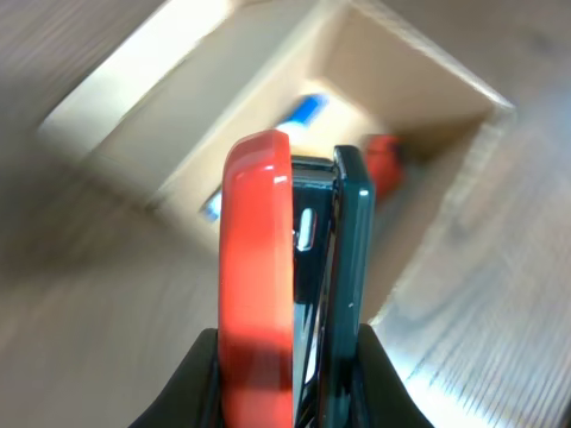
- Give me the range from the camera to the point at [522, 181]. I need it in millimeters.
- About 370 millimeters.
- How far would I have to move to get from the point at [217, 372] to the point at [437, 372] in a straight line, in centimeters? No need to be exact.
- About 29 centimeters.
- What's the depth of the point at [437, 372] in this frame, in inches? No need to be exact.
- About 12 inches.
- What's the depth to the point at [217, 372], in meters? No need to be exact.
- About 0.07 meters.
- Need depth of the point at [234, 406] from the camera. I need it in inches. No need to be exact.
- About 3 inches.
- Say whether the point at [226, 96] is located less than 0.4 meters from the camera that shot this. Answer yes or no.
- Yes.
